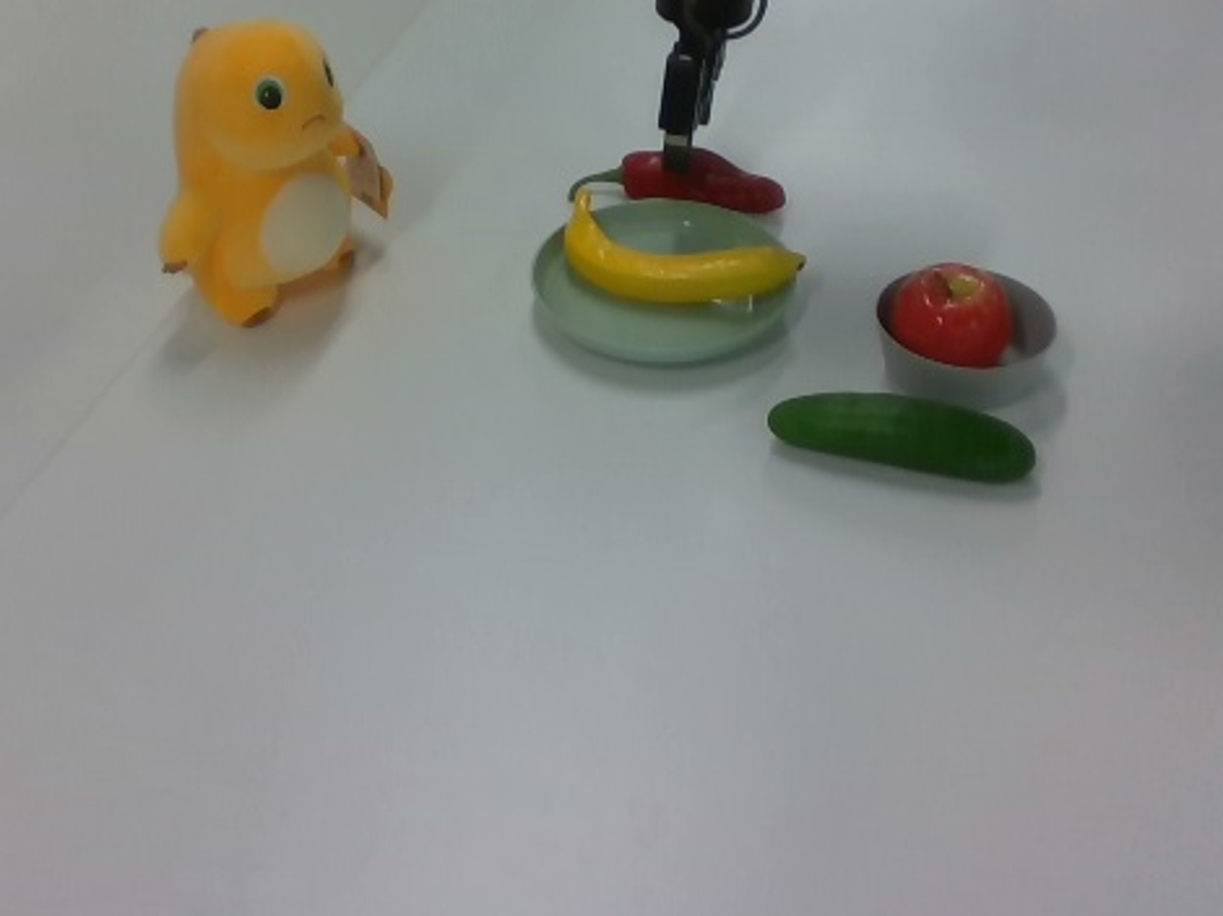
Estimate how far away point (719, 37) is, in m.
1.24
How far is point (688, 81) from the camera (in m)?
1.18
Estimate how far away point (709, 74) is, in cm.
121.7
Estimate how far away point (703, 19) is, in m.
1.19
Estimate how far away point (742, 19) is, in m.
1.20
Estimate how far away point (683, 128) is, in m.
1.20
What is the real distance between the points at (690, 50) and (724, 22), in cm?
3.3
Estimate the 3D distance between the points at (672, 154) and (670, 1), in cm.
11.8
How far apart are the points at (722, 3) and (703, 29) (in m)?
0.02
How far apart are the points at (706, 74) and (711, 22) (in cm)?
4.5
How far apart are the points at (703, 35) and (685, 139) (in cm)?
8.1
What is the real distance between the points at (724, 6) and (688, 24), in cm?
3.0
